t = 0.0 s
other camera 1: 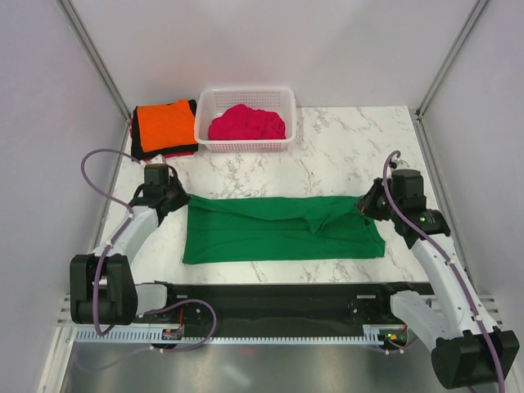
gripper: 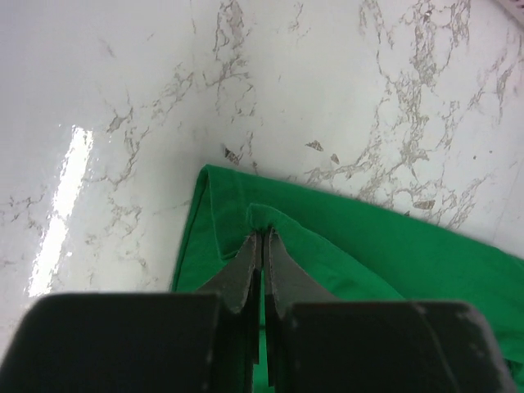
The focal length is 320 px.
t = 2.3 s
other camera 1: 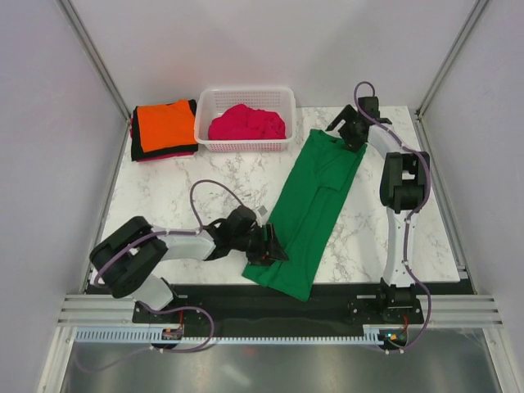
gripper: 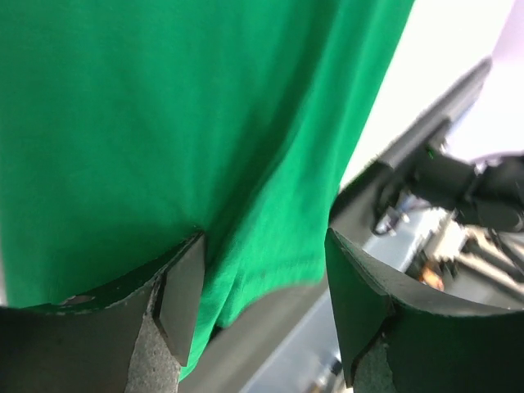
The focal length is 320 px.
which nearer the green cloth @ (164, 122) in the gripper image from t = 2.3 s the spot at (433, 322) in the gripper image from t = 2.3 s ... The spot at (433, 322) in the gripper image from t = 2.3 s
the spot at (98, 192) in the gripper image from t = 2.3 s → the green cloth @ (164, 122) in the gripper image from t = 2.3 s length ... 32 millimetres
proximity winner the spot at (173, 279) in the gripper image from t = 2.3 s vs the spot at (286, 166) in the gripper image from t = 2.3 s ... The spot at (173, 279) in the gripper image from t = 2.3 s
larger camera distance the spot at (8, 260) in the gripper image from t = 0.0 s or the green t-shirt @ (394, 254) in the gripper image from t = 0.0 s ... The green t-shirt @ (394, 254) in the gripper image from t = 0.0 s
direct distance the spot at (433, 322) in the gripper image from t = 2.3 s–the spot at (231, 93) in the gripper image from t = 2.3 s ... 105 millimetres
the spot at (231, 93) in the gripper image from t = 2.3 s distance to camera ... 125 millimetres
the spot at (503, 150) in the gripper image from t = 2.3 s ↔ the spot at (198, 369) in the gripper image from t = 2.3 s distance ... 675 millimetres
